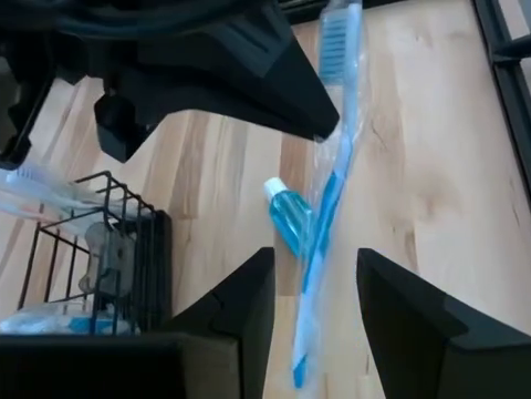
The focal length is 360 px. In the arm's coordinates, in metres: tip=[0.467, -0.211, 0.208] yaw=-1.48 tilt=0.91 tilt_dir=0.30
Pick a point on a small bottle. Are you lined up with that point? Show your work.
Small bottle: at (290, 211)
Spot straight below the gripper: (363, 353)
Offset right in the image ≈ -0.055 m
Offset up in the image ≈ 0.127 m
Image right, in the arm's axes = (cos(yaw), sin(yaw)) = (cos(-1.48), sin(-1.48)) = (0.091, -0.996)
Image up, in the arm's axes = (-sin(yaw), cos(yaw)) = (0.996, 0.091)
Move = offset right × image right + offset up × image up = -0.055 × (0.091, -0.996) + 0.127 × (0.996, 0.091) = (0.121, 0.066) m
New position = tip + move = (0.467, -0.211) + (0.121, 0.066) = (0.588, -0.145) m
Length of the move = √(0.121² + 0.066²) = 0.138 m
Lined up (within 0.02 m)? 0.138 ≥ 0.02, so no
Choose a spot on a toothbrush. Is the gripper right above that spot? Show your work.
Toothbrush: at (340, 33)
Spot straight below the gripper: (363, 353)
Offset right in the image ≈ 0.016 m, ignoring height (the point only appears left of the landing spot because of the viewpoint)
Offset up in the image ≈ 0.095 m
Image right, in the arm's axes = (cos(yaw), sin(yaw)) = (cos(-1.48), sin(-1.48)) = (0.091, -0.996)
Image up, in the arm's axes = (-sin(yaw), cos(yaw)) = (0.996, 0.091)
Move = offset right × image right + offset up × image up = 0.016 × (0.091, -0.996) + 0.095 × (0.996, 0.091) = (0.096, -0.007) m
New position = tip + move = (0.467, -0.211) + (0.096, -0.007) = (0.563, -0.218) m
Length of the move = √(0.096² + (-0.007)²) = 0.096 m
Lined up (within 0.02 m)? 0.096 ≥ 0.02, so no
